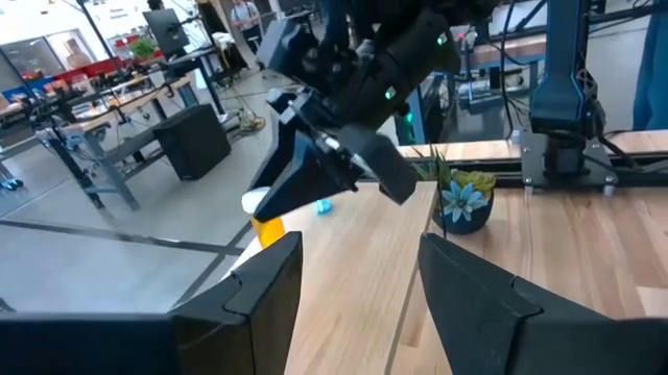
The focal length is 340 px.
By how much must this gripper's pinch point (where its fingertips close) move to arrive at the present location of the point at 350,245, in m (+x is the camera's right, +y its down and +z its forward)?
(0.004, 0.038, 0.240)

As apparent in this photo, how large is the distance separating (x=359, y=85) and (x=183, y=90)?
4.189m

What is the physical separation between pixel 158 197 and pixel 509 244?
3.321 metres

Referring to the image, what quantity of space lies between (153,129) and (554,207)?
11.477 ft

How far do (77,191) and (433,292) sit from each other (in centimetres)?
465.5

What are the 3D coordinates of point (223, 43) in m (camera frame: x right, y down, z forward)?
(-1.598, -2.095, 4.772)

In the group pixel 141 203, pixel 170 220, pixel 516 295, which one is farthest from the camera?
pixel 141 203

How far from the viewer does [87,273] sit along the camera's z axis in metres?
2.335

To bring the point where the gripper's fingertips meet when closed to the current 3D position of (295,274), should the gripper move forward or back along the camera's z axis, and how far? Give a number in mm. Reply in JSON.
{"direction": "back", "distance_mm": 19}

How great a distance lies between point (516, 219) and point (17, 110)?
14.381 ft

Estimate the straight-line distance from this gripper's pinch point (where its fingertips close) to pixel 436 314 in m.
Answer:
0.029

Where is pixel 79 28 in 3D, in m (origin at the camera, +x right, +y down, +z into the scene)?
(-2.683, -1.696, 3.496)

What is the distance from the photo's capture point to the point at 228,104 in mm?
4804

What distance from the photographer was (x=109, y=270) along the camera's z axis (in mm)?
2306

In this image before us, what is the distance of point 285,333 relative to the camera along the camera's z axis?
8.2 cm

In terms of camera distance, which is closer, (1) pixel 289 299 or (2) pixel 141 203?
(1) pixel 289 299

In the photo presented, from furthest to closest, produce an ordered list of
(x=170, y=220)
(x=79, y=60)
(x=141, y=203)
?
(x=79, y=60)
(x=141, y=203)
(x=170, y=220)

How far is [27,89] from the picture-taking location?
3.141 metres

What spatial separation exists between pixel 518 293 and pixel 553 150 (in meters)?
0.573

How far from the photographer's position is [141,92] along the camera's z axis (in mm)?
3549

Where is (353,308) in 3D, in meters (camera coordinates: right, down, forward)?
(0.014, 0.099, 0.281)

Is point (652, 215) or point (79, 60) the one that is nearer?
point (652, 215)

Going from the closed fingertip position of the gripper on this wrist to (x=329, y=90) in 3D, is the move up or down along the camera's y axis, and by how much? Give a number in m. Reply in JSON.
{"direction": "up", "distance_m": 0.095}

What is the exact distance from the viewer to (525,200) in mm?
554

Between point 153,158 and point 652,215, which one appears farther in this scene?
point 153,158

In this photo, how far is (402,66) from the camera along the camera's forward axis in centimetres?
25.8

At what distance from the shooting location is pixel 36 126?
314.8cm
